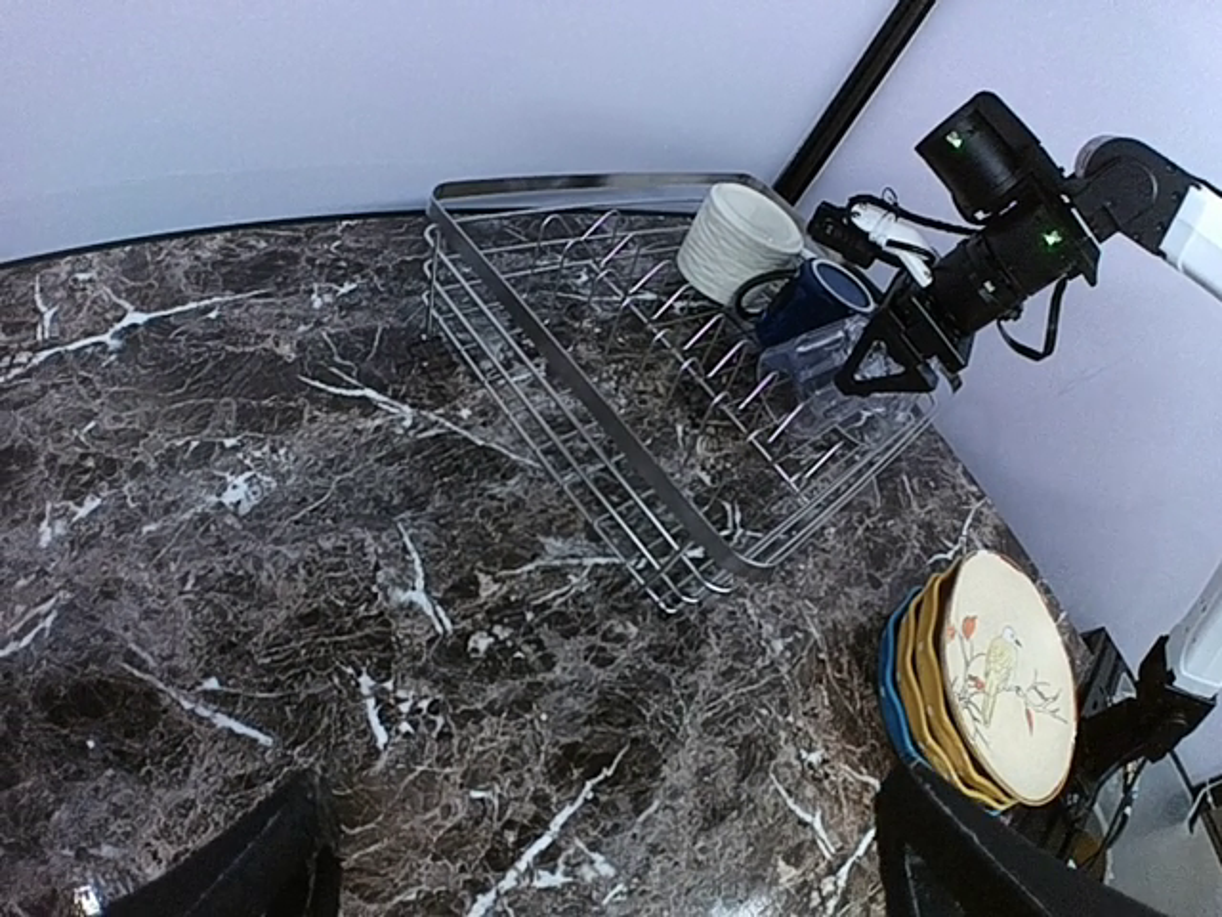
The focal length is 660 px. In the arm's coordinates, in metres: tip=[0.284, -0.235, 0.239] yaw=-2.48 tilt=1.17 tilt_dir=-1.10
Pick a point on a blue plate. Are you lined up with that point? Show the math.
Blue plate: pixel (888, 688)
Going straight down, the gripper lands at: (404, 879)
Error right in the image: about 0.308 m
Error up in the image: about 0.127 m
Image right, in the arm's axes = (cos(yaw), sin(yaw)) = (cos(-2.48), sin(-2.48)) = (-0.789, -0.614)
Image up, in the arm's axes = (-sin(yaw), cos(yaw)) = (0.614, -0.789)
Move = error right * image right + error up * image up = 0.308 * (-0.789, -0.614) + 0.127 * (0.614, -0.789) = (-0.165, -0.289) m
New position = tip + move = (0.284, -0.235) + (-0.165, -0.289) = (0.119, -0.524) m
Length of the move = sqrt((-0.165)^2 + (-0.289)^2) = 0.333 m
Lined up (within 0.02 m)? 0.333 >= 0.02, so no
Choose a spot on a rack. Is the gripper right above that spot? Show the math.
Rack: pixel (690, 453)
Going straight down, the gripper lands at: (404, 879)
Error right in the image: about 0.172 m
Error up in the image: about 0.311 m
Image right, in the arm's axes = (cos(yaw), sin(yaw)) = (cos(-2.48), sin(-2.48)) = (-0.789, -0.614)
Image up, in the arm's axes = (-sin(yaw), cos(yaw)) = (0.614, -0.789)
Move = error right * image right + error up * image up = 0.172 * (-0.789, -0.614) + 0.311 * (0.614, -0.789) = (0.055, -0.351) m
New position = tip + move = (0.284, -0.235) + (0.055, -0.351) = (0.339, -0.586) m
Length of the move = sqrt(0.055^2 + (-0.351)^2) = 0.355 m
Lined up (within 0.02 m)? 0.355 >= 0.02, so no
